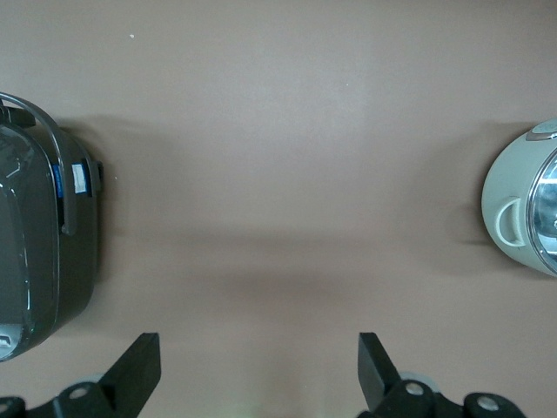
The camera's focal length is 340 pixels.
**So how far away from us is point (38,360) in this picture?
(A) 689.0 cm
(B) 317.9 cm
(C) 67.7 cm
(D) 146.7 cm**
C

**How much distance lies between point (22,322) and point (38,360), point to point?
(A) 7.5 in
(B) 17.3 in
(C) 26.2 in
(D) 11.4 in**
D

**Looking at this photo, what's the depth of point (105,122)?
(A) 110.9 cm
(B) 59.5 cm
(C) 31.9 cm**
B

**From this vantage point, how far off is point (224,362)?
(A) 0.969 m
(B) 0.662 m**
B

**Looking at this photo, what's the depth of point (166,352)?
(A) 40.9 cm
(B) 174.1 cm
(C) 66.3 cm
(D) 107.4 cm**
C

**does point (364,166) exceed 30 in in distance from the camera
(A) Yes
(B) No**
B

